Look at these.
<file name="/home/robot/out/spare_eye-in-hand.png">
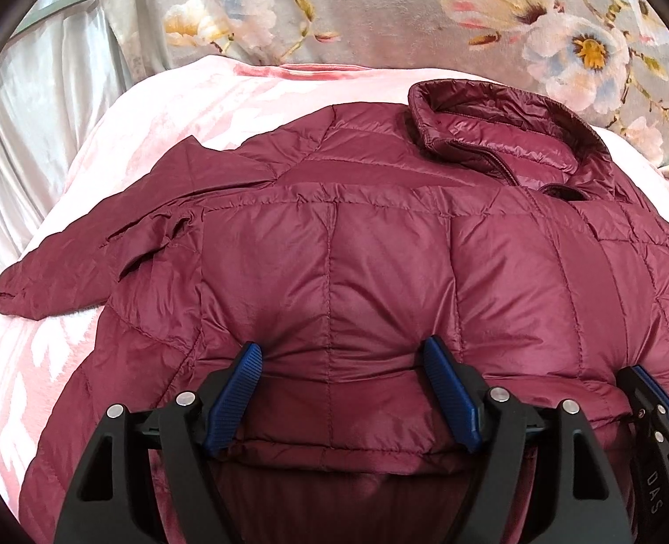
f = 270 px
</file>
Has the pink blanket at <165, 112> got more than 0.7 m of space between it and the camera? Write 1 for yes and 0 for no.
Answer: 0
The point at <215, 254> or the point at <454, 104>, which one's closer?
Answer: The point at <215, 254>
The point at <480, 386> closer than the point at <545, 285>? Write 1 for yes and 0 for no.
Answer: 1
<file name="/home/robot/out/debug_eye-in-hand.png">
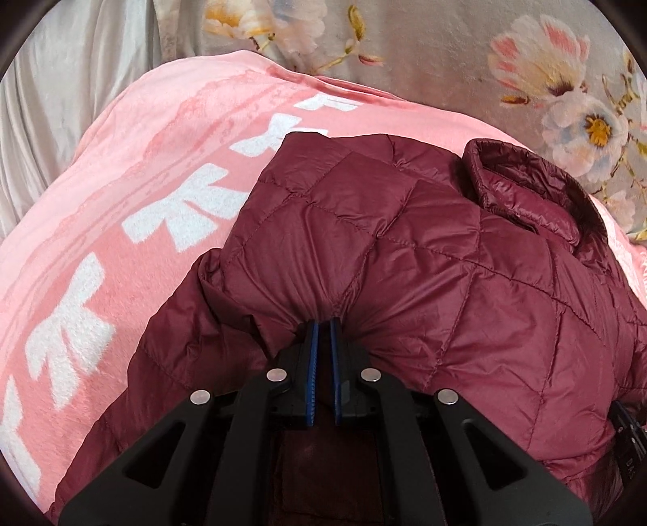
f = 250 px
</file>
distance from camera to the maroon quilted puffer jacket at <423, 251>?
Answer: 0.129 m
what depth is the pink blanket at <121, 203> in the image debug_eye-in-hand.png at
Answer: 0.191 m
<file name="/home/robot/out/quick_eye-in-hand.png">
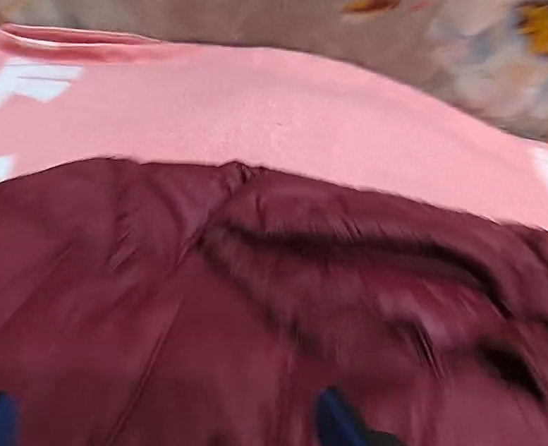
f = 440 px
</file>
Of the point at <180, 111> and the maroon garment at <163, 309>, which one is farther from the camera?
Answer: The point at <180, 111>
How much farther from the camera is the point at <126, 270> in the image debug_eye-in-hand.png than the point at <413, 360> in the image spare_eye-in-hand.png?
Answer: 0.036 m
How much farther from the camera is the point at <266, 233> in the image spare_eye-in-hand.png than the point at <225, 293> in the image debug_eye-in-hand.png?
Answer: 0.020 m
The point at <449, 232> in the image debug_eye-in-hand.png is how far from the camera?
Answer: 0.137 m
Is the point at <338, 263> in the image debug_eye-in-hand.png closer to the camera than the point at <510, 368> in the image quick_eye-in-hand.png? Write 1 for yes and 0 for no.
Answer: 1
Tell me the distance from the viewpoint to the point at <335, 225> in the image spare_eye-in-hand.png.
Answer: 0.128 m
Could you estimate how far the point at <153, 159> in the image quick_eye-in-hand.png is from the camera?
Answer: 0.281 m
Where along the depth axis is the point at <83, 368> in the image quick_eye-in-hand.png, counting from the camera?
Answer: 0.155 m
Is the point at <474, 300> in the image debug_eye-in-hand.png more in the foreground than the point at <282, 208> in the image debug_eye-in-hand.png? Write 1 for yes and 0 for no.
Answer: 1
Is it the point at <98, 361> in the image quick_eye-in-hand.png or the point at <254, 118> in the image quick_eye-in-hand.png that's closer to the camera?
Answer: The point at <98, 361> in the image quick_eye-in-hand.png
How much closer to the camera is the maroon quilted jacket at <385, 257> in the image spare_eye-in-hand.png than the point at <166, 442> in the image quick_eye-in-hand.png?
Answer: 0.022 m
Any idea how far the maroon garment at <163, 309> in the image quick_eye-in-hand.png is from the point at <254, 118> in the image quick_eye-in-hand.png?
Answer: 0.184 m
